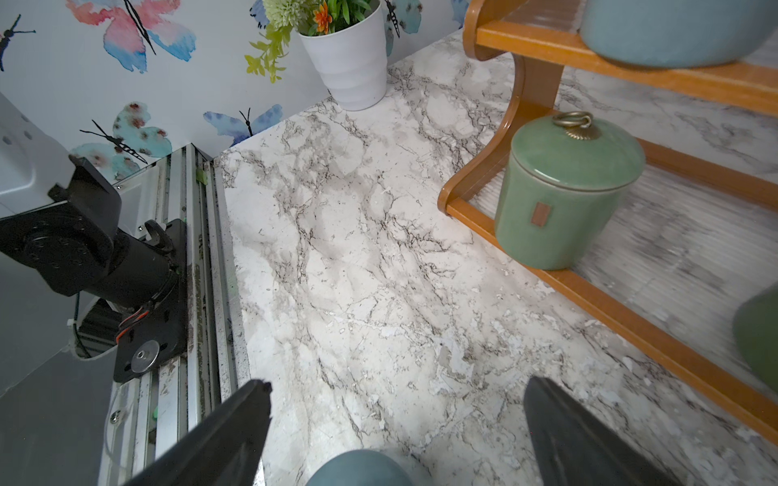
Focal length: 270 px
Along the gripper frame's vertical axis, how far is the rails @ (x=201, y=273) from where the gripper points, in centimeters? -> 9.9 centimeters down
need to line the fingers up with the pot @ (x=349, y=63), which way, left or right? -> left
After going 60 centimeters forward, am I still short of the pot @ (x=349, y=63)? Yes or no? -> no
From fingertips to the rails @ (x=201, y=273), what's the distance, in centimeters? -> 34.4 centimeters
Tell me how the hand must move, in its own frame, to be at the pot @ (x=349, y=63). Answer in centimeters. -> 6.2 centimeters left, 12.7 centimeters up, 38.9 centimeters forward
